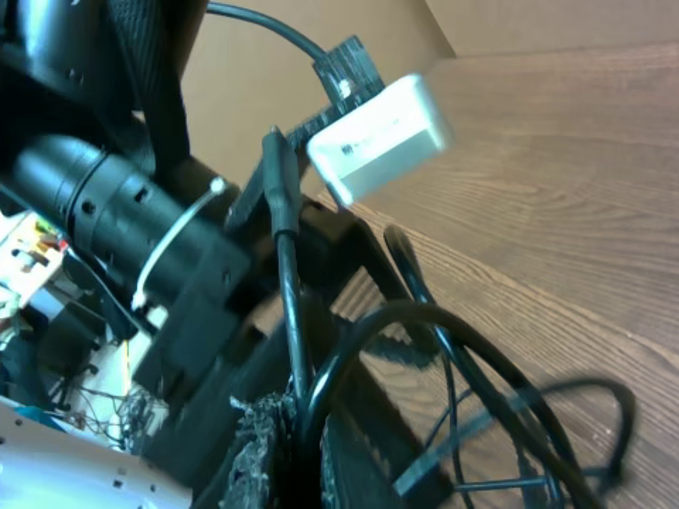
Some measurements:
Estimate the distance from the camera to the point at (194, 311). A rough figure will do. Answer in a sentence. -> The depth is 14 cm.
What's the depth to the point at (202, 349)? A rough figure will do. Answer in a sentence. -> It's 14 cm away.
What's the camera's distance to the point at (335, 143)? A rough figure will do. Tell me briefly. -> About 14 cm from the camera.
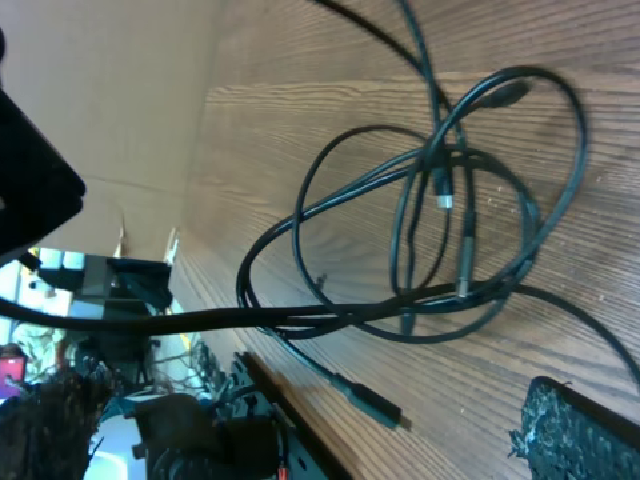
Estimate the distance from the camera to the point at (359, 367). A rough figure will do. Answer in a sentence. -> The depth is 41 cm.
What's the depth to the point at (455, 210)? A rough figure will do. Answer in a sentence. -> It's 34 cm away.
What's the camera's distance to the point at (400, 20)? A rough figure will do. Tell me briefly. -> About 42 cm from the camera.
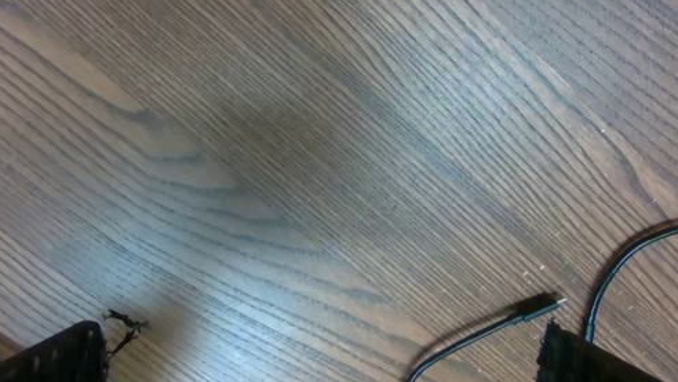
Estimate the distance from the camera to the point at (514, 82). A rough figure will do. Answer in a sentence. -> The depth is 25 cm.
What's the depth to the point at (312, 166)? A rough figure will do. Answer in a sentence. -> It's 26 cm away.
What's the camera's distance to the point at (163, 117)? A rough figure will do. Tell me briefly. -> About 26 cm from the camera.
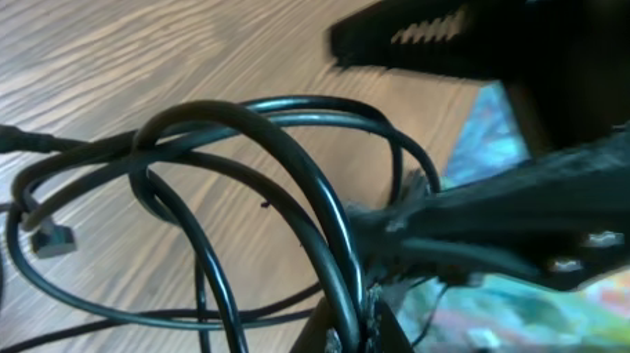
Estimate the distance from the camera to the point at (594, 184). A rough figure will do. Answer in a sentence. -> The depth is 10 cm.
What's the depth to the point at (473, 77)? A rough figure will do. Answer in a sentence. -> It's 18 cm away.
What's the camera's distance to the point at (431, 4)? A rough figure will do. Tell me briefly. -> About 15 cm from the camera.
